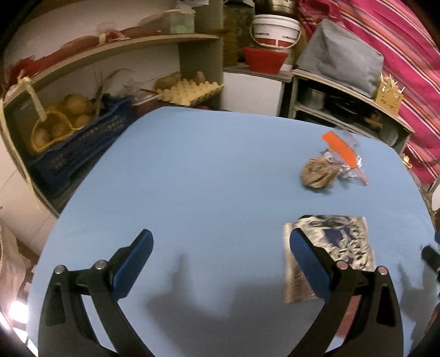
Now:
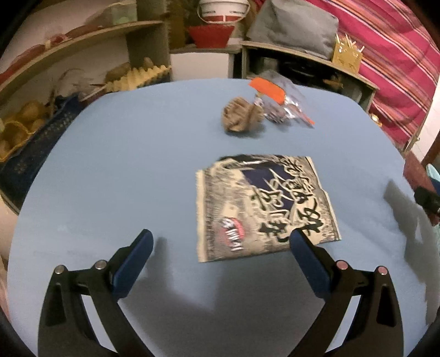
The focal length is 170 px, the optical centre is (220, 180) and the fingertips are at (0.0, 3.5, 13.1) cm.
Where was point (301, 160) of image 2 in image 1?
[360, 220]
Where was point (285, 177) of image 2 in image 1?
[350, 238]
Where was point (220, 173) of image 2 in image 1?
[307, 230]
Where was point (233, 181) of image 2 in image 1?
[316, 238]
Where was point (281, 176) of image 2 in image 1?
[348, 237]
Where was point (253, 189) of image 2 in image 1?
[330, 246]
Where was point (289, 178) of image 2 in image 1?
[353, 239]
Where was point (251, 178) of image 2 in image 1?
[329, 237]
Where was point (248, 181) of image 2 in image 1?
[327, 239]
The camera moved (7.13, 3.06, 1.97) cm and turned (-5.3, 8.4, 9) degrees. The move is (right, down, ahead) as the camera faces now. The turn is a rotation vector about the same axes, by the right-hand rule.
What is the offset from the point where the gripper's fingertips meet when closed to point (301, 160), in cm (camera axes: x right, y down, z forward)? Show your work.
Match in image 1: (360, 220)
Lens distortion: too large to triangulate
Depth ≈ 16.3 cm
Right of the camera ≈ 8.6 cm
Down from the camera ≈ -2.1 cm
From the fingertips = (right, down, depth) - fingertips = (8.6, -2.1, 16.3) - (0.0, 3.5, 13.1) = (8.6, -5.6, 3.2) cm
Would closing now pinch that exact spot? no
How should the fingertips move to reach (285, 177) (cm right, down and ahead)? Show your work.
Match in image 1: (350, 238)
Lens distortion: too large to triangulate
Depth ≈ 14.0 cm
Right of the camera ≈ 5.7 cm
Down from the camera ≈ -0.3 cm
From the fingertips = (right, down, depth) - fingertips = (5.7, -0.3, 14.0) - (0.0, 3.5, 13.1) = (5.7, -3.8, 0.9) cm
Would closing now pinch that exact spot? no
